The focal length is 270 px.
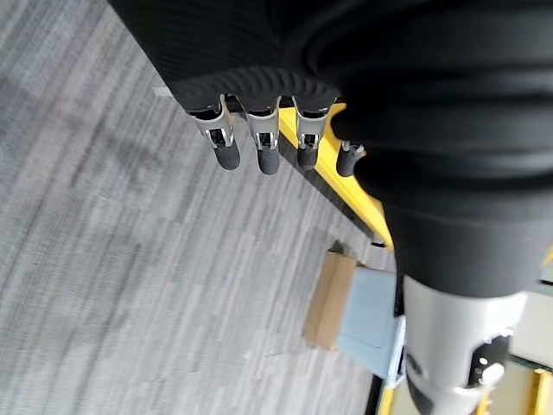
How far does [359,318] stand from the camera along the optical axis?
1.092 metres

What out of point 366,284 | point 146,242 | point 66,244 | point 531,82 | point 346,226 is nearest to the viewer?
point 531,82

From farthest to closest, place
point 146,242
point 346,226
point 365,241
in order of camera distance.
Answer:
1. point 365,241
2. point 346,226
3. point 146,242

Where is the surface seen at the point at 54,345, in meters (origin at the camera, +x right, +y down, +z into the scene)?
(-0.422, 0.226, 0.500)

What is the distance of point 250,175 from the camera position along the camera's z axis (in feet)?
2.586

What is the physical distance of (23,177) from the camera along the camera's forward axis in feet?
1.424

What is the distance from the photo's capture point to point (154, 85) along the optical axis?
554 millimetres

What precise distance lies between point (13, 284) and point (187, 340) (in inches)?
15.62

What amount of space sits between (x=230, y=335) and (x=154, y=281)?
1.065ft

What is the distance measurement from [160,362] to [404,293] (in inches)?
29.77

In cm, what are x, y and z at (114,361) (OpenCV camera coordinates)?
(-36.2, 29.9, 58.5)

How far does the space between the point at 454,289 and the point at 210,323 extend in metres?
0.796

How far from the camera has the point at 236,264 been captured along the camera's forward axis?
0.807 meters

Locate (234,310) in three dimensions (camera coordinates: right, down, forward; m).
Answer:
(-0.147, 0.269, 0.829)

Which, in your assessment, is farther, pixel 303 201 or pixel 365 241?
pixel 365 241

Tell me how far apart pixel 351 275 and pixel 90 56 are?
104.7cm

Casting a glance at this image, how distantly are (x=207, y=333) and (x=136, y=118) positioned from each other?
57.3 centimetres

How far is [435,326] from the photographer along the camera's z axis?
0.219ft

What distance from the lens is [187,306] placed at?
70.2 centimetres

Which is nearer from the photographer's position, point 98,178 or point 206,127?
point 206,127

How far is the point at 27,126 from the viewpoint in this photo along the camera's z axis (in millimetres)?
426

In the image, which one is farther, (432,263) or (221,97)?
(221,97)

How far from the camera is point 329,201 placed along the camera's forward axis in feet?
3.738
